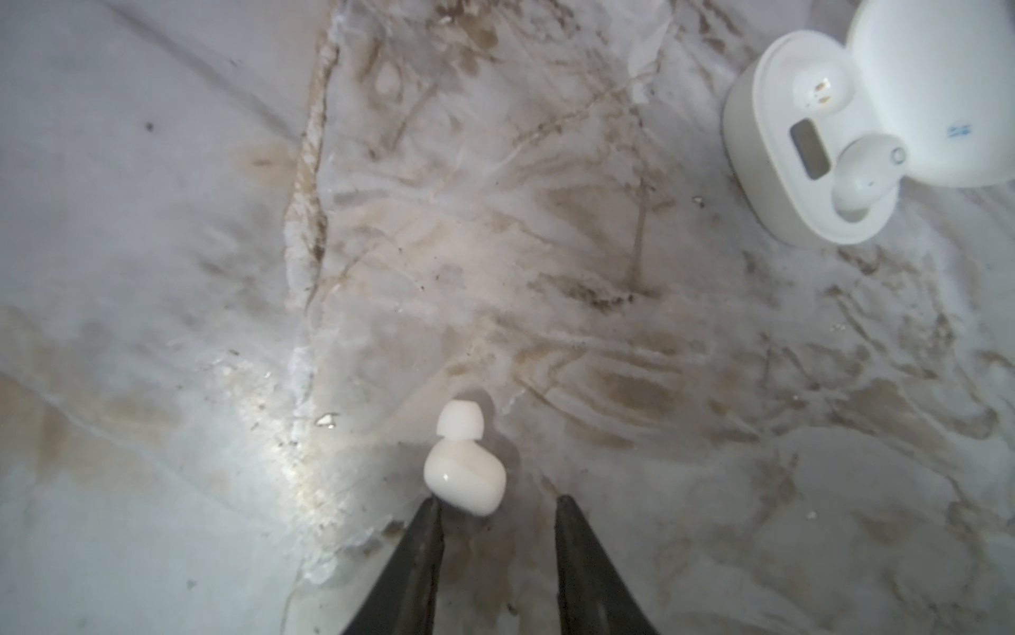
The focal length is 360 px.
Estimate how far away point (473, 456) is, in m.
0.09
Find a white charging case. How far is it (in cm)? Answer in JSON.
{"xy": [917, 80], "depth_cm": 10.3}
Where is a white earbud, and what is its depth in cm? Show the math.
Pixel: (872, 164)
Edge pixels: (848, 146), (884, 195)
Apparent span = √((884 − 848)² + (195 − 146)²) = 61 px
Real span ≈ 1.6 cm
Depth = focal length × real span ÷ apparent span = 360 × 1.6 ÷ 61 = 9.4 cm
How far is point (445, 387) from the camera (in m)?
0.10
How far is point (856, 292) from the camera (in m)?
0.12
